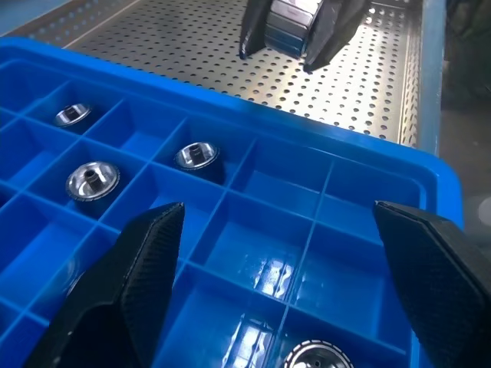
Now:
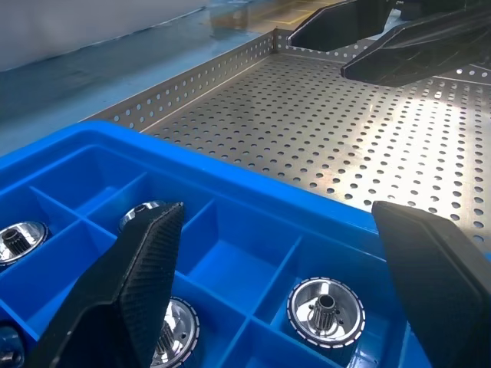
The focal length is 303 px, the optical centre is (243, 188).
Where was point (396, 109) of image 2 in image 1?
hidden
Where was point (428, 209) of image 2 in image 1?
[305, 105]
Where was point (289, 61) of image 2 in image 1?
out of view
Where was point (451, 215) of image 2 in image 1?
[321, 109]
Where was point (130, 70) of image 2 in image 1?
out of view
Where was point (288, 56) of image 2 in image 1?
out of view
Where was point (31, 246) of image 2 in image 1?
out of view
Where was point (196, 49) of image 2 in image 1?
out of view
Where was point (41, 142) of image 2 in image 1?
out of view
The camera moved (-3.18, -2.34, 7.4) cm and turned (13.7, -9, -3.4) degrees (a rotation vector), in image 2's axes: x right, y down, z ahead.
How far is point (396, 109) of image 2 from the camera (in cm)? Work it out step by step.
In image 1: hidden, so can't triangulate
Depth by eye ≈ 37.9 cm
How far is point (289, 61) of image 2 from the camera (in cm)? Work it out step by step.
In image 1: out of view, so can't triangulate
Depth by eye ≈ 53.6 cm
